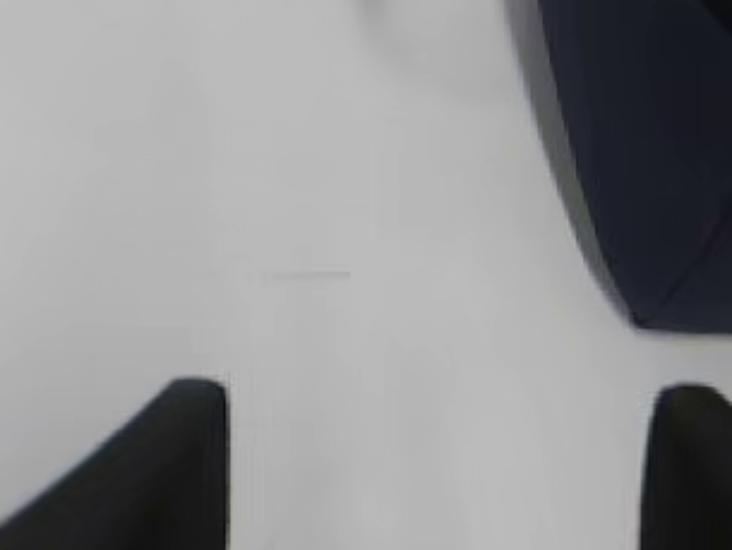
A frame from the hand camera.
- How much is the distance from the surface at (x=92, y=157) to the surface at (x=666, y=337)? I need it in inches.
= 9
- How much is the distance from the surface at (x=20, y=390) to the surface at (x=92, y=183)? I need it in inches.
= 3
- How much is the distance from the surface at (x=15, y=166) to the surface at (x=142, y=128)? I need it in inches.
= 2
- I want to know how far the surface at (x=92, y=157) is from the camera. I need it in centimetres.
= 46
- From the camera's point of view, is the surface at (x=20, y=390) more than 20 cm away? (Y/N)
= Y.
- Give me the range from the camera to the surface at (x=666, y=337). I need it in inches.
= 16
